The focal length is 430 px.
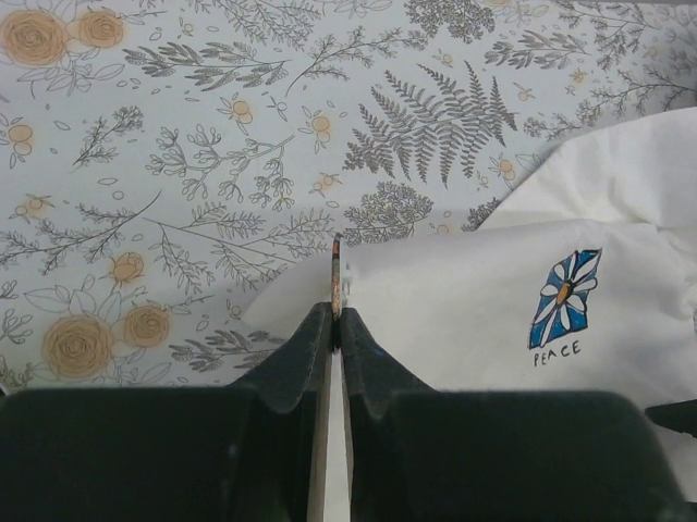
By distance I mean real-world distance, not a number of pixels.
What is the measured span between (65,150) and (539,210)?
0.347m

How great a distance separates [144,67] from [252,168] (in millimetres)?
99

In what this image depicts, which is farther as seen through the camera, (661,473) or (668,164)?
(668,164)

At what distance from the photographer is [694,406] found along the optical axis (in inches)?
12.18

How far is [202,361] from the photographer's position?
274 mm

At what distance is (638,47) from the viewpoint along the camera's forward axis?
1.301 ft

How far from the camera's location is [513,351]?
31.8cm

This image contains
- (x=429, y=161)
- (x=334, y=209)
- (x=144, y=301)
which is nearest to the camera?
(x=144, y=301)

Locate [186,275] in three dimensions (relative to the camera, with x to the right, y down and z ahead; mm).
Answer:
(-100, 7, 279)

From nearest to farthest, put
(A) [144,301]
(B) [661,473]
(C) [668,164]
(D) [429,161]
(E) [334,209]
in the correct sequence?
(B) [661,473]
(A) [144,301]
(E) [334,209]
(D) [429,161]
(C) [668,164]

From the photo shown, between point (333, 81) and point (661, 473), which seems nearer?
point (661, 473)

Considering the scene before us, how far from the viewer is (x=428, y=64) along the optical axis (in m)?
0.340

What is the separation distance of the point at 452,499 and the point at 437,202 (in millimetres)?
307

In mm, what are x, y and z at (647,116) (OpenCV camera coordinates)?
(257, -124, 352)

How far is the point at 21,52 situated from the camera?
0.271 metres

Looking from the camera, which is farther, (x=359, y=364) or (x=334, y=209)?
(x=334, y=209)

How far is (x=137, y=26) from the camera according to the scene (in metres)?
0.290

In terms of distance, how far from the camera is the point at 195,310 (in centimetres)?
27.7

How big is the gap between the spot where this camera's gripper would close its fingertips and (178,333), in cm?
16.3

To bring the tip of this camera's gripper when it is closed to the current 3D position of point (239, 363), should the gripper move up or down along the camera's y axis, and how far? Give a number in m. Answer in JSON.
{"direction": "down", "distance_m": 0.047}

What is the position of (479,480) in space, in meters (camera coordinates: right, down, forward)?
(0.010, 0.015, 0.030)

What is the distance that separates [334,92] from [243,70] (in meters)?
0.068

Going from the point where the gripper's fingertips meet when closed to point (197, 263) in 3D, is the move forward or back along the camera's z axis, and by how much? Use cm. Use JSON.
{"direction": "forward", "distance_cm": 13.1}

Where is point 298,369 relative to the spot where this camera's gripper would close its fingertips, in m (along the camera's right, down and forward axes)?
(-0.007, 0.004, -0.059)

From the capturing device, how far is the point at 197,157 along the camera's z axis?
28.9 centimetres

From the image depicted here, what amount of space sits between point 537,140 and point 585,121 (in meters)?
0.056

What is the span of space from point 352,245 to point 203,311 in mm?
112
